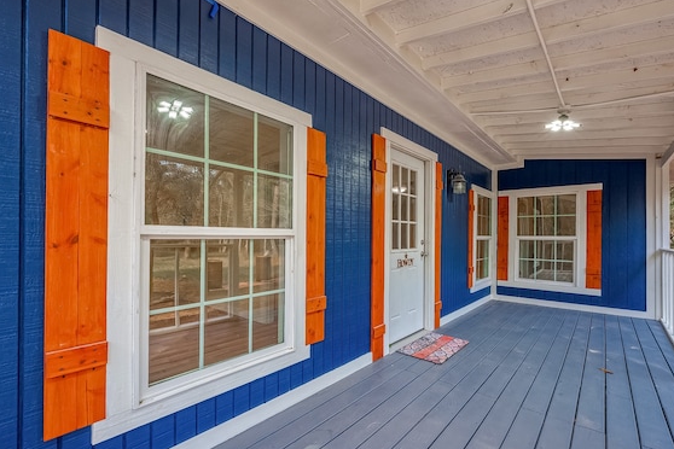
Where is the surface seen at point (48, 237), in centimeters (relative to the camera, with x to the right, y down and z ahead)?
(-109, 5, 133)

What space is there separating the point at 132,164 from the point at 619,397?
334 centimetres

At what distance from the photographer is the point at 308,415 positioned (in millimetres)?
2079

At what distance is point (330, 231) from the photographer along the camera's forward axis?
2546 millimetres

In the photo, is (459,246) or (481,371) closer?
(481,371)

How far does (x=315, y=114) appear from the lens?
2.45 metres

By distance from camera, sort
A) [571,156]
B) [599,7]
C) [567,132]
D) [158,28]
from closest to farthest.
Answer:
[158,28] → [599,7] → [567,132] → [571,156]

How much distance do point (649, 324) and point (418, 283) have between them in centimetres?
323

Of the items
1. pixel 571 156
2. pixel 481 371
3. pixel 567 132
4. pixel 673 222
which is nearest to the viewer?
pixel 481 371

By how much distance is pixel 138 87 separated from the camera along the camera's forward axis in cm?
156

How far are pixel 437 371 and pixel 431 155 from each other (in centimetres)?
235

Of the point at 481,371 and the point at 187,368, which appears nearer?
the point at 187,368

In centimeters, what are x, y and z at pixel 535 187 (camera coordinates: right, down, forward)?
(324, -59, 535)

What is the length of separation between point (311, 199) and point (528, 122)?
2994 millimetres

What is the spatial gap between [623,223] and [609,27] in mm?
3708

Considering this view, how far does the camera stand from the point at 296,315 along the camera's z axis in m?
2.25

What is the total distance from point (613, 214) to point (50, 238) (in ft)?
20.1

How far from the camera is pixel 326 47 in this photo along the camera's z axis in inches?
94.7

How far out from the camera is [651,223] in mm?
4446

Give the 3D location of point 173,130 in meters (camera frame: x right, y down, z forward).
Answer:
(-0.80, -0.46, 1.71)

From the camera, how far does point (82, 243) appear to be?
1.39m

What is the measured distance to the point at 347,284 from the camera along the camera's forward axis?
106 inches

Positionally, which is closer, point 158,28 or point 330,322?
point 158,28
